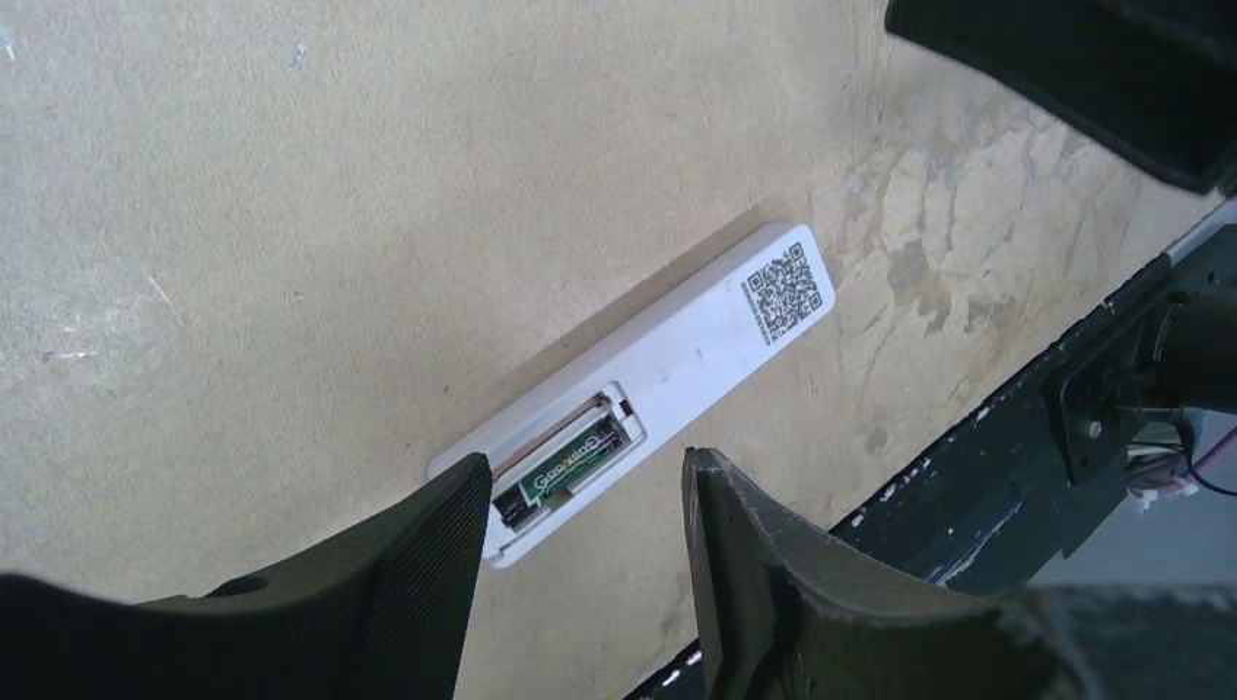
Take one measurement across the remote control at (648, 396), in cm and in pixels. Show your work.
Actual span ≈ 3.8 cm
Endpoints: (606, 337), (675, 434)
Apparent span = sqrt((675 - 606)^2 + (434 - 337)^2) = 119 px
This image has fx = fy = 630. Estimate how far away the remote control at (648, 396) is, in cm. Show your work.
Distance = focal length * actual span / apparent span = 630 * 3.8 / 119 = 20.1 cm
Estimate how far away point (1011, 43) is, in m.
0.14
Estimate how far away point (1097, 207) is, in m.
0.33
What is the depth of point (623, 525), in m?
0.23
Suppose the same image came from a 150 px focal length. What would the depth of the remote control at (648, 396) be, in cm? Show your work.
Distance = focal length * actual span / apparent span = 150 * 3.8 / 119 = 4.8 cm
